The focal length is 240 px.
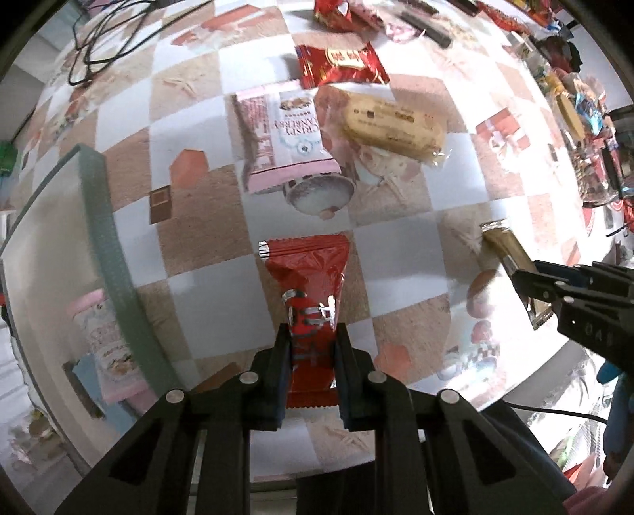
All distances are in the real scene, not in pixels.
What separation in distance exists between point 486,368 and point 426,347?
0.266ft

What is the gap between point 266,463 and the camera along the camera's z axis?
15.8 centimetres

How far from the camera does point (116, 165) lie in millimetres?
135

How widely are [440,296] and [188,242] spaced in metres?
0.180

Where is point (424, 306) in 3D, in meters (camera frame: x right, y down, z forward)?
(0.081, 0.026, 0.160)

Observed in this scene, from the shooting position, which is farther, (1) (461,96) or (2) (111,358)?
(1) (461,96)

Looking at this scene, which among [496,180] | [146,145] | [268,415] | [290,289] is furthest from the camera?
[496,180]

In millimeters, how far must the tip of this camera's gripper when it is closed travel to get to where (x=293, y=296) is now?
37

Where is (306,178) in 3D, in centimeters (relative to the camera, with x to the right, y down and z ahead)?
(-0.3, -5.8, 14.8)

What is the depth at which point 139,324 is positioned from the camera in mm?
134

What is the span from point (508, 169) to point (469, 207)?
7.7cm

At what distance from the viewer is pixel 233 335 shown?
0.152 meters

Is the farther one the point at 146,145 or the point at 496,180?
the point at 496,180

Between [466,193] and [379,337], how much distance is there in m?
0.131

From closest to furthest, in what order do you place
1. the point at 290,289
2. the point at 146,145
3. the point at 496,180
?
1. the point at 290,289
2. the point at 146,145
3. the point at 496,180

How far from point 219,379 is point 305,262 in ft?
0.375

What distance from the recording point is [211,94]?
137 millimetres

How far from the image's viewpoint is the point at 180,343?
0.492 feet

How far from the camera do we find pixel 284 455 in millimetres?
159

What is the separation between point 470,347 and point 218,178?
0.232 meters

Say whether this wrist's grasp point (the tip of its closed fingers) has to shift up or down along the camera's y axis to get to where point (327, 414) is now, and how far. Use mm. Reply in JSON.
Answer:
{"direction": "down", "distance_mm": 73}

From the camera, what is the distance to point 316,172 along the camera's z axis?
5.43 inches

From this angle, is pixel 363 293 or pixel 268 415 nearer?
pixel 268 415

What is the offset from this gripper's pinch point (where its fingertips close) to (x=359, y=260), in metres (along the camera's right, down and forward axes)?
(0.031, -0.041, 0.024)

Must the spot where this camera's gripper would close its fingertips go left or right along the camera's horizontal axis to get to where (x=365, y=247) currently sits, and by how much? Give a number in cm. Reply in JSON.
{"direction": "right", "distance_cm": 3.5}

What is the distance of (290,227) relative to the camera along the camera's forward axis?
5.89 inches

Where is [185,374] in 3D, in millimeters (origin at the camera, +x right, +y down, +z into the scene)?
(-92, 77, 151)
